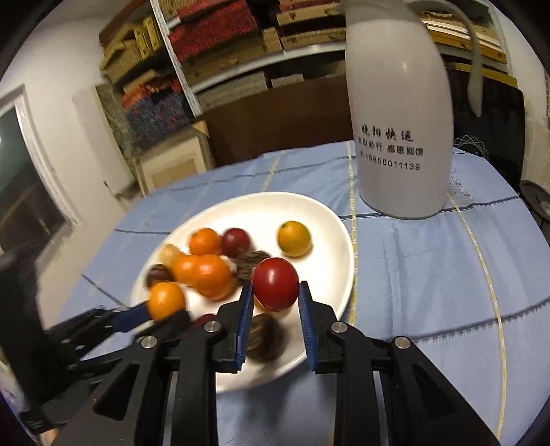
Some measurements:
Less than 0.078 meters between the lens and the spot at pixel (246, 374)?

no

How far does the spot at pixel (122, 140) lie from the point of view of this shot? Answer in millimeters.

1100 millimeters

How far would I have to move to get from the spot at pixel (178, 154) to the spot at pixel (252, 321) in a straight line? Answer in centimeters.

119.6 centimeters

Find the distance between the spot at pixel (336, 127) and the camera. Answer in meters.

0.882 meters

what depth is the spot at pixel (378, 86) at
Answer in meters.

0.154 meters

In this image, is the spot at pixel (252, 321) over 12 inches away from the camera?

no

